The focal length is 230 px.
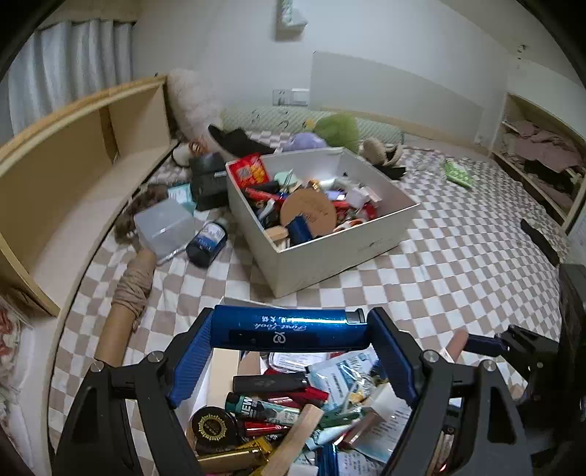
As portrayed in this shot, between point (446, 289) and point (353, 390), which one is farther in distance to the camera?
point (446, 289)

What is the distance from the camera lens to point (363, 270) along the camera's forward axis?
0.407 m

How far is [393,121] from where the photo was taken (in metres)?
0.958

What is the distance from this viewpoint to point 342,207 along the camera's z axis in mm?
433

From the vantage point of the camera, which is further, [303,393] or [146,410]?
[303,393]

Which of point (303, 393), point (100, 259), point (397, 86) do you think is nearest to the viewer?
point (303, 393)

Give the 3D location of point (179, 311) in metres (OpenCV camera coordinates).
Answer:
(-0.165, 0.086, 0.298)

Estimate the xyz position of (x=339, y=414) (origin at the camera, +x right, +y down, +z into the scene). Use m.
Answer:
(0.050, 0.169, 0.190)

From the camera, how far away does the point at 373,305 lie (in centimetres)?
35.2

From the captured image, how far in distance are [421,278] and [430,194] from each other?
388 mm

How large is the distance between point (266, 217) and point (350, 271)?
180mm

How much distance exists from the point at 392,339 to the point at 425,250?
442 millimetres

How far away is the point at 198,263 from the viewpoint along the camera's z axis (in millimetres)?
364

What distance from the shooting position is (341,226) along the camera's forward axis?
398mm

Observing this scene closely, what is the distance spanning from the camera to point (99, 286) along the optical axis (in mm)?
293

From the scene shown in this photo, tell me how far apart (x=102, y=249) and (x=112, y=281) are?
95 millimetres

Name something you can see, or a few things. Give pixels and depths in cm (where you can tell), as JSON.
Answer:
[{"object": "checked bedding", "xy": [458, 256], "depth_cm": 43.2}, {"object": "white box", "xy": [352, 249], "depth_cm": 35.7}, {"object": "clear plastic box", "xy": [165, 227]}, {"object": "dark blue bottle", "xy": [207, 242], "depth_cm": 35.5}, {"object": "shiny blue tube", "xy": [289, 328], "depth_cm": 10.2}]

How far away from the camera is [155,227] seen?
0.330 metres
